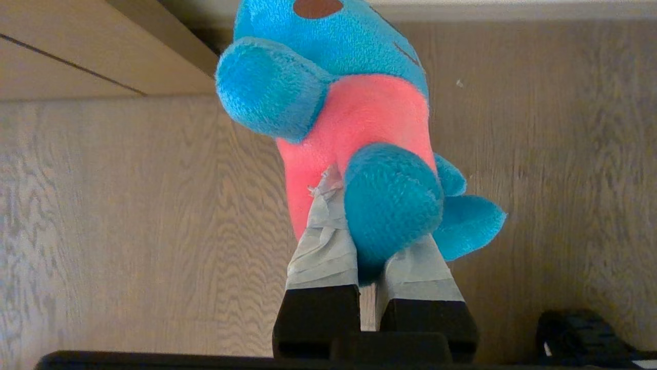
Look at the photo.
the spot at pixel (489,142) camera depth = 22.4in
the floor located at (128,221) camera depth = 24.0in
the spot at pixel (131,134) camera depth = 23.7in
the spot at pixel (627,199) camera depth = 22.0in
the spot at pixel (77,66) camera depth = 16.8in
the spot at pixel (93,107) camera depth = 23.7in
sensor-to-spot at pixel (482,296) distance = 22.7in
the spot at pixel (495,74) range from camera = 22.2in
